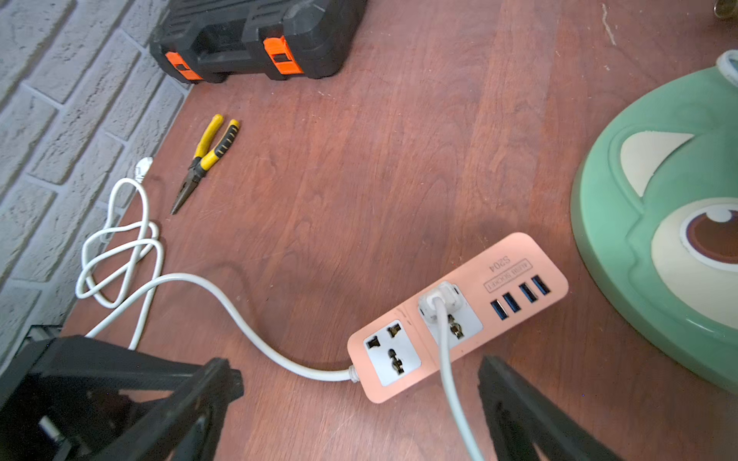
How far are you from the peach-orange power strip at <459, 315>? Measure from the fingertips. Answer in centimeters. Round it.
11
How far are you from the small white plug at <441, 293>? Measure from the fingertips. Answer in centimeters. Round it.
10
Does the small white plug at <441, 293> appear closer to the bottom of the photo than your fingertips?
no
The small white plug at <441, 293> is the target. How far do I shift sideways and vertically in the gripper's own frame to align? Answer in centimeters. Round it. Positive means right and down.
[6, 3]
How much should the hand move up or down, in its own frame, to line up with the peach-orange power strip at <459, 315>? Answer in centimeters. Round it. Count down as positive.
5
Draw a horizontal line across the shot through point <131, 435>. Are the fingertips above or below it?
above
